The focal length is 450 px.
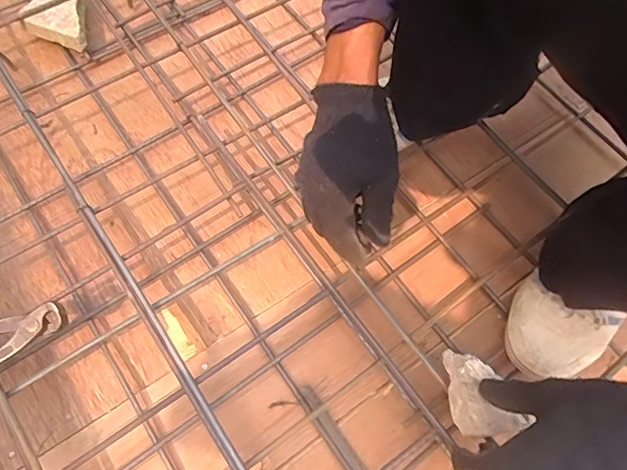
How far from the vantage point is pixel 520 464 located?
0.35m

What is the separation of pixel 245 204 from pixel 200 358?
188mm

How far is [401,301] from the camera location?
0.52 m

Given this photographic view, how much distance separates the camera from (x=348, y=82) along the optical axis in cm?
37.9

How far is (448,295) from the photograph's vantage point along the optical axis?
1.768 ft

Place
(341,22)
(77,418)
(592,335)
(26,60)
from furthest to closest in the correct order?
1. (26,60)
2. (592,335)
3. (77,418)
4. (341,22)

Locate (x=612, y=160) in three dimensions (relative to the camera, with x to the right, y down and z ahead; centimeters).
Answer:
(38.6, -9.9, 66.5)

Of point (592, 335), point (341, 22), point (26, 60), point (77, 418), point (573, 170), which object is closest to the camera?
point (341, 22)

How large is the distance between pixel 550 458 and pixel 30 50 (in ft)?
2.40

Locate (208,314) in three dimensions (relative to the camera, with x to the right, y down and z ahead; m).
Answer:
(-0.117, 0.087, 0.491)

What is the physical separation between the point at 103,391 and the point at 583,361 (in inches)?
18.69

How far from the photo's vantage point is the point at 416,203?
1.915ft

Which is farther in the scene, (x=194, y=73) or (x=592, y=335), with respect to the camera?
(x=194, y=73)

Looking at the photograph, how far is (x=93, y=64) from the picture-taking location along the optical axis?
573mm

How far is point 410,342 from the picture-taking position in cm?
46.2

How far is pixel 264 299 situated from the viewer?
1.679 ft

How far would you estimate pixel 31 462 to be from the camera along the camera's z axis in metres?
0.35

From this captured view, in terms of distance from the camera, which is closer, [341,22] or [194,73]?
[341,22]

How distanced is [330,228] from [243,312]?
169 mm

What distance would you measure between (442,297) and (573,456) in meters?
0.22

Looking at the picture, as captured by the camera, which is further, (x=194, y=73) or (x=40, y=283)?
(x=194, y=73)

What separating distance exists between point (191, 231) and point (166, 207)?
4.7cm

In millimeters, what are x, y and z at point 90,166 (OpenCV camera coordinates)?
(-274, -84, 523)
